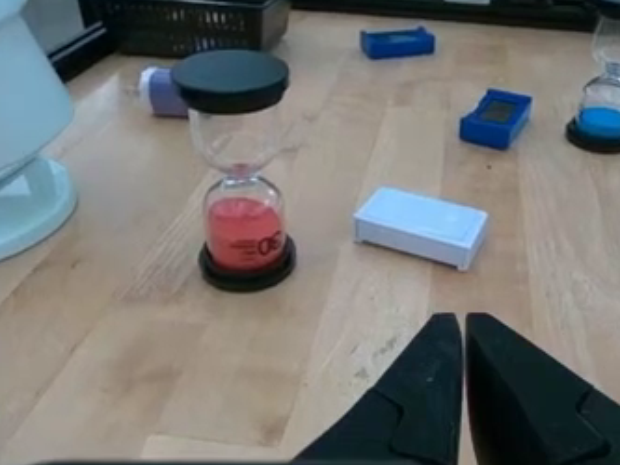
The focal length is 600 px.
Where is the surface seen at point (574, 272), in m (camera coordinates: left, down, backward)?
(-0.130, 0.020, -0.281)

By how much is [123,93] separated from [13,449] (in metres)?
0.314

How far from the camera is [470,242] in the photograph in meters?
0.280

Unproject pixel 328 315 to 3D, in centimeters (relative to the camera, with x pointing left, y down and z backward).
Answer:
(-0.9, 3.6, -26.7)

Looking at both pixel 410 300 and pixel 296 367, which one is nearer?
pixel 296 367

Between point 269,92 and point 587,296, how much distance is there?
0.170 metres

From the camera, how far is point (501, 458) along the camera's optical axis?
7.8 cm

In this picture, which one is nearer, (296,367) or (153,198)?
(296,367)

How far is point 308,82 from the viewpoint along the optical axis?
490 millimetres

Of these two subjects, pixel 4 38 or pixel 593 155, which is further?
pixel 593 155

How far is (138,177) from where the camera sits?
37.4 cm

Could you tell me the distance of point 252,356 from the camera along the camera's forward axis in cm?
25.1

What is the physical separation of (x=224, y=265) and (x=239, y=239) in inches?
0.65

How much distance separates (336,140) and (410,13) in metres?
0.293

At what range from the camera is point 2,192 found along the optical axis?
1.121ft

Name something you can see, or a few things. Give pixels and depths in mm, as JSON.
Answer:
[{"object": "red-sand hourglass", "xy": [244, 166], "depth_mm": 261}]

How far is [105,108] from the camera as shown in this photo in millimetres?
456

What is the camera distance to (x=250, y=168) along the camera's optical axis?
0.867 ft
